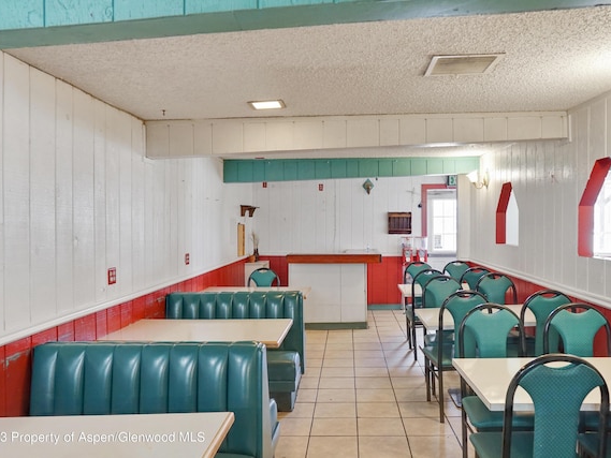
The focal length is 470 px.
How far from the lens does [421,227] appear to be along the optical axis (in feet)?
27.0

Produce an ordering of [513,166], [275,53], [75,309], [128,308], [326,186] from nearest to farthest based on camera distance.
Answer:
1. [275,53]
2. [75,309]
3. [128,308]
4. [513,166]
5. [326,186]

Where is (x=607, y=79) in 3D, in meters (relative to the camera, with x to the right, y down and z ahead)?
(1.85, -0.91, 2.84)

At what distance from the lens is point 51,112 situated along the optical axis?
259cm

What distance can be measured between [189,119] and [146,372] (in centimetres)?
223

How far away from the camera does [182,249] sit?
4.52 m

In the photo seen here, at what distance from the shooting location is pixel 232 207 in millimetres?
6764

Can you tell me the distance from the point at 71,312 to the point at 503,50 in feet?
9.02

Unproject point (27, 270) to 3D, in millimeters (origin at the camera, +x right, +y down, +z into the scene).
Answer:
(-1390, 209, 2362)

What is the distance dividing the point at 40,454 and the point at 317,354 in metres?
3.91

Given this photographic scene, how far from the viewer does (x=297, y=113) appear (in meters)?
3.61

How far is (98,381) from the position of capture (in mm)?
2251

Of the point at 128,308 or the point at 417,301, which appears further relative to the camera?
the point at 417,301

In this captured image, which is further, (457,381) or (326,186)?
(326,186)

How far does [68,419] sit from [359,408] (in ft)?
7.92

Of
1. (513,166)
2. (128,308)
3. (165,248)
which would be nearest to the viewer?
(128,308)

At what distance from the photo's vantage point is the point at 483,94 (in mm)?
3157

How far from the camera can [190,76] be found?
271cm

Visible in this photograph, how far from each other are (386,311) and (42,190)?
628cm

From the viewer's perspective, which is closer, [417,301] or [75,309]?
[75,309]

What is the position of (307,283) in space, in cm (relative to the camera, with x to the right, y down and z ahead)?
(3, 75, 640)

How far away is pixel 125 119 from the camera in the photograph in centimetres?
347

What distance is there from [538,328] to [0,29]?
3.32m
